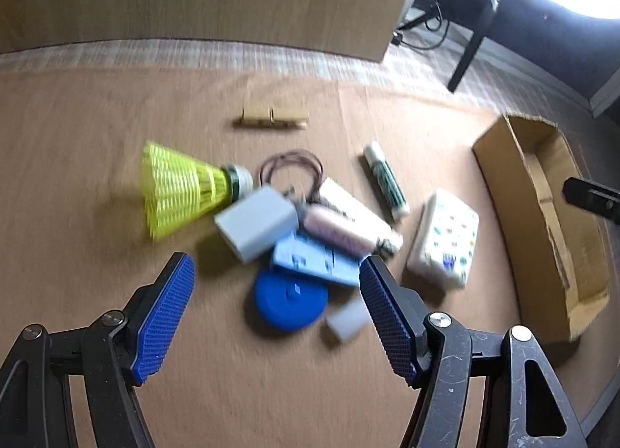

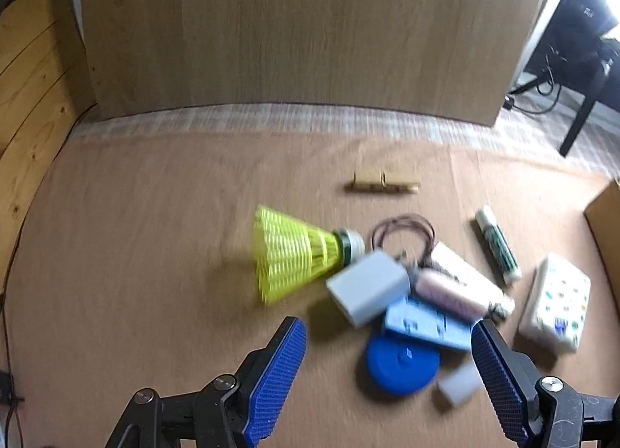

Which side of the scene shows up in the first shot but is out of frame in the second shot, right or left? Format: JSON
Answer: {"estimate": "right"}
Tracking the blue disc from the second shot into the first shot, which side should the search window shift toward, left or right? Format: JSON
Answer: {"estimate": "left"}
